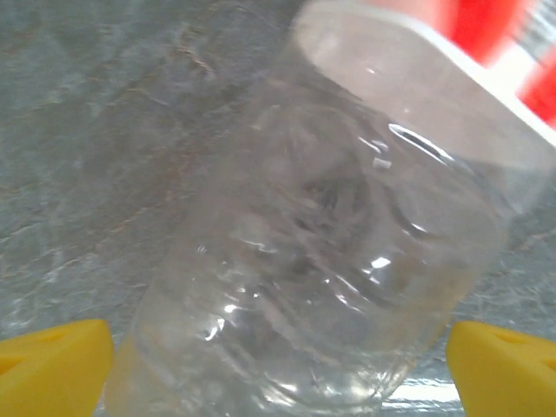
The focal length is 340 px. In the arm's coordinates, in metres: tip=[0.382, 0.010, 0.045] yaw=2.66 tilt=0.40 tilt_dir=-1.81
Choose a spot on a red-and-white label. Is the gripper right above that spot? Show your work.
Red-and-white label: pixel (488, 28)
Going straight down, the gripper lands at: (288, 298)
Gap right in the picture: about 0.066 m
Gap up in the picture: about 0.090 m
Picture right, in the arm's axes = (cos(yaw), sin(yaw)) = (cos(2.66), sin(2.66)) = (-0.886, 0.463)
Picture up, in the arm's axes = (-sin(yaw), cos(yaw)) = (-0.463, -0.886)
Move = gap right * picture right + gap up * picture up = 0.066 * (-0.886, 0.463) + 0.090 * (-0.463, -0.886) = (-0.100, -0.049) m
Target = tip + move = (0.382, 0.010) + (-0.100, -0.049) = (0.282, -0.039) m
Length of the move = sqrt((-0.100)^2 + (-0.049)^2) = 0.111 m
Lined up (within 0.02 m)? 0.111 >= 0.02, so no
